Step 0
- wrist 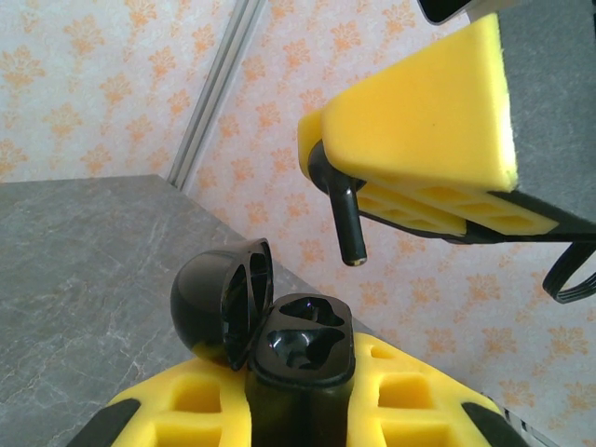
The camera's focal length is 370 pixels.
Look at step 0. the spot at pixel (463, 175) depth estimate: 3 inches
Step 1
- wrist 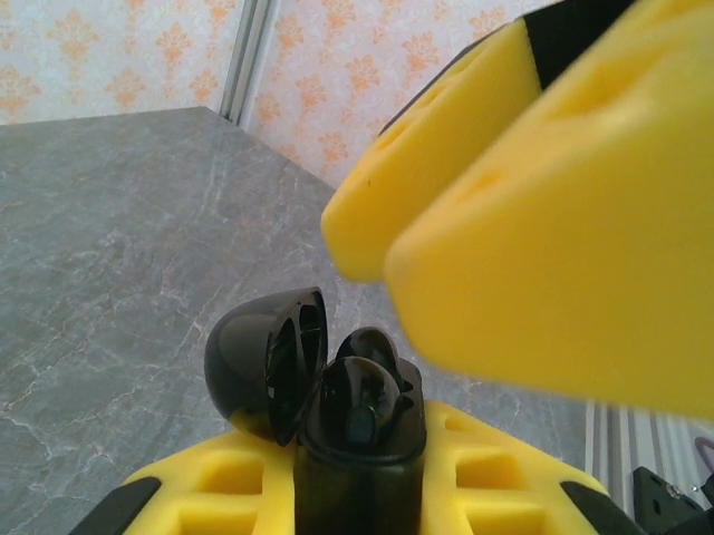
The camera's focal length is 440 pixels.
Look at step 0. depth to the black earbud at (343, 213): 3 inches
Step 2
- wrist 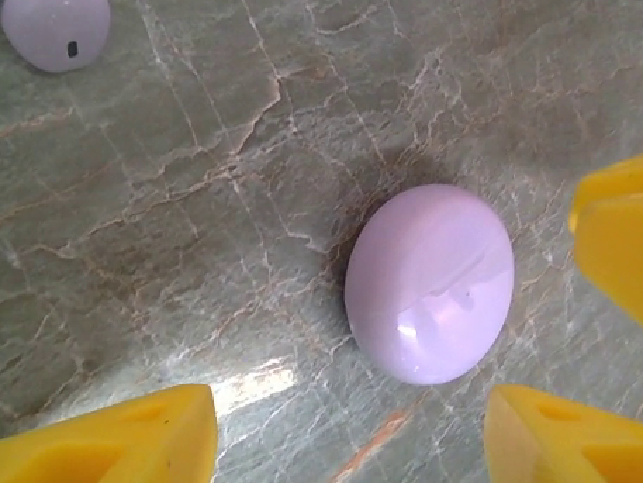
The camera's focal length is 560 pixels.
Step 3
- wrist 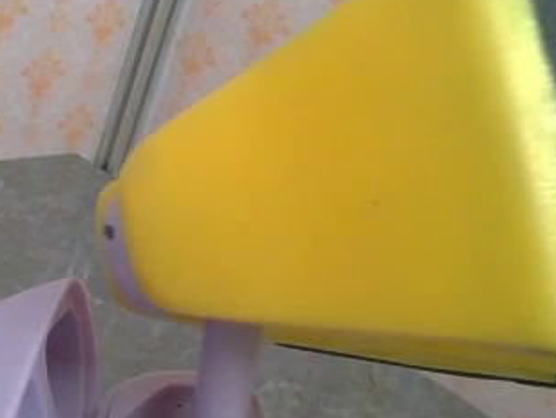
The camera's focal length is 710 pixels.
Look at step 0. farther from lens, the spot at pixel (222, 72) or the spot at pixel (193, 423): the spot at pixel (222, 72)
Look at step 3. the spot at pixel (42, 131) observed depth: 31 inches
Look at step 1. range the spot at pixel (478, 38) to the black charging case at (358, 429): 24 inches
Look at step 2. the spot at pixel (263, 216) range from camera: 5 inches
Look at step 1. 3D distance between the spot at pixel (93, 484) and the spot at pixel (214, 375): 10 inches
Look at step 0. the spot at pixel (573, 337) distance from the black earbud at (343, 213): 26 inches
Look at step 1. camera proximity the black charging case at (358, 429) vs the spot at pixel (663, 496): the black charging case at (358, 429)
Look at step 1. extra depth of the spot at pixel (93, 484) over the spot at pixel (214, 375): 7 inches
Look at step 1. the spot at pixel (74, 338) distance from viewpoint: 13 inches
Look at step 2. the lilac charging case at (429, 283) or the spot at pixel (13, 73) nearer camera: the spot at pixel (13, 73)
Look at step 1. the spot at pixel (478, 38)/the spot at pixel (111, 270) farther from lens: the spot at pixel (478, 38)
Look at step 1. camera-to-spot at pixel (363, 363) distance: 3 inches
